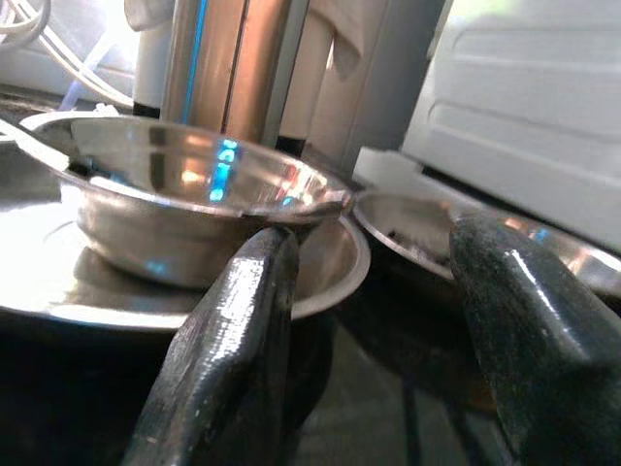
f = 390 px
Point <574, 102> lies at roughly 13.5in from the camera.
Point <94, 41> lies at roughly 17.3in from the camera.
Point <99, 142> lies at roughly 7.4in from the camera.
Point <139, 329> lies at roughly 3.9in from the camera.
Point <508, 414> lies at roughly 2.7in from the camera.
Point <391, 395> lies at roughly 6.1in from the camera.
